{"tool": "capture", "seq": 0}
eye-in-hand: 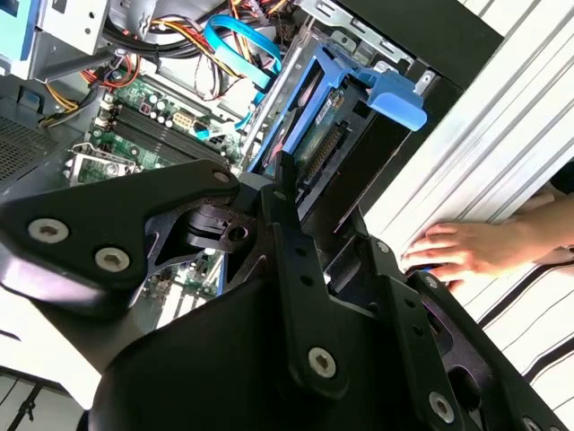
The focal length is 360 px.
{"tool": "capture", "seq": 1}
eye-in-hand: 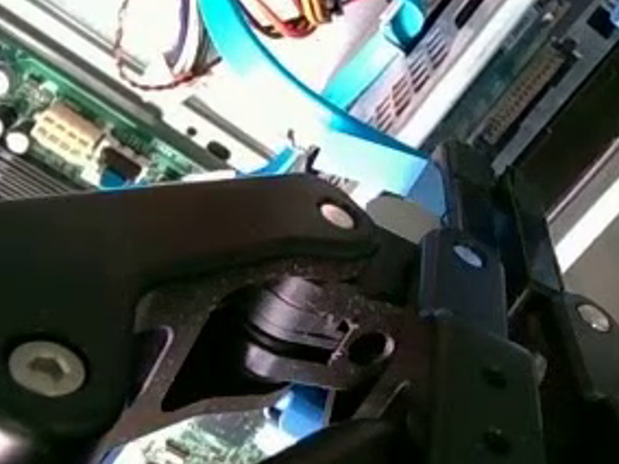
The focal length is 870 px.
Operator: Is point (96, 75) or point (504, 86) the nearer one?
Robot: point (504, 86)
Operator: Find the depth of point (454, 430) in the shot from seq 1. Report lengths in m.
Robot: 0.081
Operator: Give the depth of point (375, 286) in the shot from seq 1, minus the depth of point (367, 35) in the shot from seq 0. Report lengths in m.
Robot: -0.101
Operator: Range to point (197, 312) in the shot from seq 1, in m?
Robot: 0.097
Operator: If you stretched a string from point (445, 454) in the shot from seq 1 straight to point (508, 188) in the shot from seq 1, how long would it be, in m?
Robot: 0.074
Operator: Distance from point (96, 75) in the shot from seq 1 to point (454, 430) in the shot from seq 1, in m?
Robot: 0.251
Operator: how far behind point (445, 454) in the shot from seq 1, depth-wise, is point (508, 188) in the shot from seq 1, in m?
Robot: 0.066
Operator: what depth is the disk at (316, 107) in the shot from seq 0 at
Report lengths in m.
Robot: 0.155
